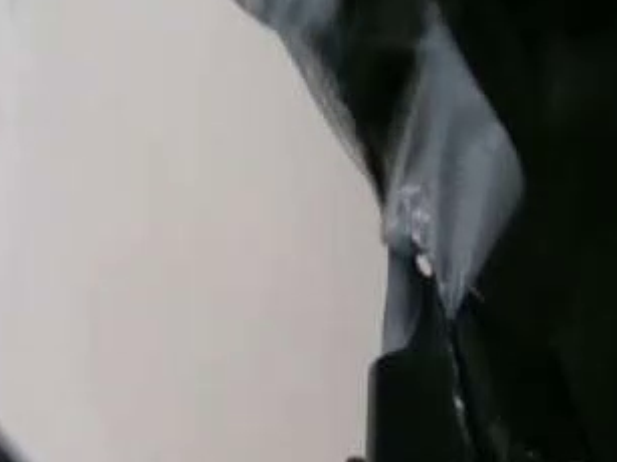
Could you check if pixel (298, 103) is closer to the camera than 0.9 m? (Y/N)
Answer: Y
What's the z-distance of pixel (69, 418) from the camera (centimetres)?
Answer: It's 68.4 cm away.
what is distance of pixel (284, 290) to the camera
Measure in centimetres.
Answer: It's roughly 47.8 cm from the lens.
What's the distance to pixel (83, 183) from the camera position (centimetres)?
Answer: Roughly 54.5 cm.
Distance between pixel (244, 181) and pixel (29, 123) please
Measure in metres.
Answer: Around 0.201 m, point to point.
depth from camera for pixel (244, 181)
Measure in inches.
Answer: It's roughly 18.2 in from the lens.
